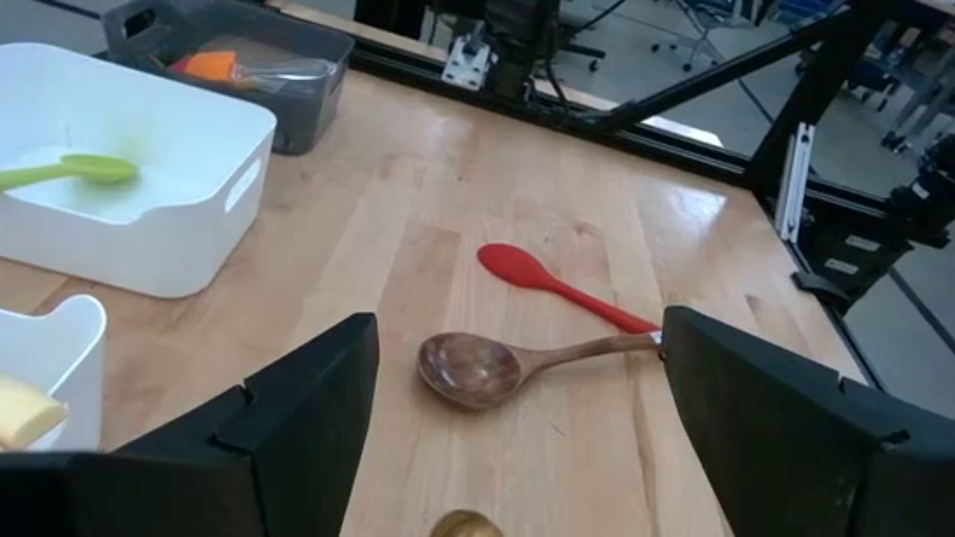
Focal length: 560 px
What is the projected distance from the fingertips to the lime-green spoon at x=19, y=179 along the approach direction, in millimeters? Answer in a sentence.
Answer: The approach-axis offset between the TCP and the lime-green spoon at x=19, y=179 is 211 millimeters.
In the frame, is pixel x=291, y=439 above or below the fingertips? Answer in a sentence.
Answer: In the frame, pixel x=291, y=439 is below the fingertips.
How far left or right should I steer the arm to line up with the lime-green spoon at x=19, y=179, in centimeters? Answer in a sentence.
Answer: To line the gripper up with the lime-green spoon at x=19, y=179, it needs to move 26.6 centimeters left.
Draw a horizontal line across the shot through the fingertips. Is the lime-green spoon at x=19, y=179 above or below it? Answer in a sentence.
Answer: In the shot, the lime-green spoon at x=19, y=179 is above the fingertips.
